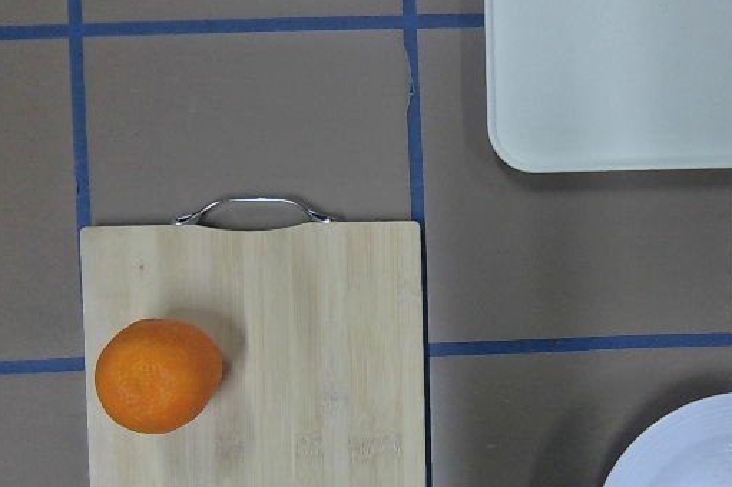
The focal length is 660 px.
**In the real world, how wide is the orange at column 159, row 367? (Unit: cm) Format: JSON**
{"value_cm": 6.9}

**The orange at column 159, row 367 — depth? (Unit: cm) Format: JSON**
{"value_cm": 41.2}

